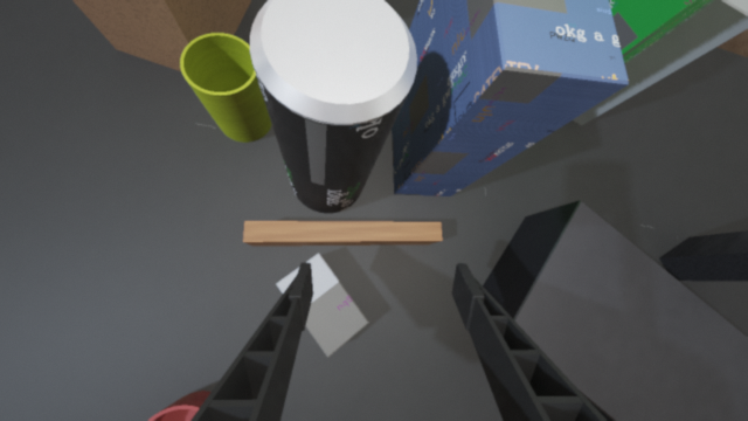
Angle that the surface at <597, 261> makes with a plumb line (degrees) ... 90
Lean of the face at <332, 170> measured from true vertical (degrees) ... 0
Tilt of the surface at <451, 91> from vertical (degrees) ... 0
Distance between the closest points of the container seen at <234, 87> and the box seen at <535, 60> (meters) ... 0.092
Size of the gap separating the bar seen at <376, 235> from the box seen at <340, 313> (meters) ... 0.007
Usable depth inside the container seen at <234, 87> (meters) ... 0.057
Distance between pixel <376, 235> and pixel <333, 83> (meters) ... 0.118
